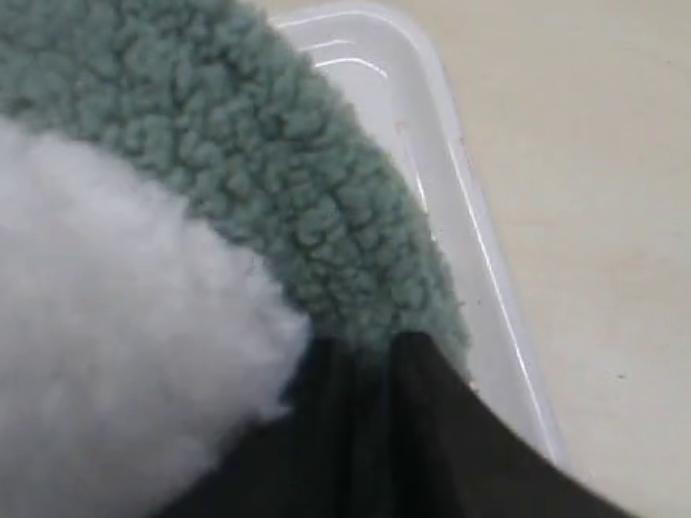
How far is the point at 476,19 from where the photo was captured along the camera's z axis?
0.289 meters

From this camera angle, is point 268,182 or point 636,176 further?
point 636,176

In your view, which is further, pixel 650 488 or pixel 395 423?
pixel 650 488

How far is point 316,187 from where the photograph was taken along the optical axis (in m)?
0.106

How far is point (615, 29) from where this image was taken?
0.290 meters

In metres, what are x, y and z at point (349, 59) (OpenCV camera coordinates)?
(0.001, -0.074, 0.284)

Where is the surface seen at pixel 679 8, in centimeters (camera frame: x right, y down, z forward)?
(12.5, -9.4, 29.2)

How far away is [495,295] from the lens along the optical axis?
26.9cm

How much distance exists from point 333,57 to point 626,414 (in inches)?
6.28

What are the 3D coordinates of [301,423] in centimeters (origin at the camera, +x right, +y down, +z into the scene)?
(-0.5, 1.9, 8.9)

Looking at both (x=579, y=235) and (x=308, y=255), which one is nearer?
(x=308, y=255)

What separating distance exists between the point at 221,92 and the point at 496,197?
187mm

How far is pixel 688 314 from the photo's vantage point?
0.886 ft

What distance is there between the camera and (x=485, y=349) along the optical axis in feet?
0.871

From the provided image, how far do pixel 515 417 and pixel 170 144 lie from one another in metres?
0.188

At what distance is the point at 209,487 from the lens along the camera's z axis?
77 mm

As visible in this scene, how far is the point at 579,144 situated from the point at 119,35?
0.212 metres

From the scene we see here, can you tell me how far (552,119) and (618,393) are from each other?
0.321 feet

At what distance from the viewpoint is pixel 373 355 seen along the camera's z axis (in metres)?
0.114

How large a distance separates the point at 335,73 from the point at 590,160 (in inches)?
3.83

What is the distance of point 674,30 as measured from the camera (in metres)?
0.290
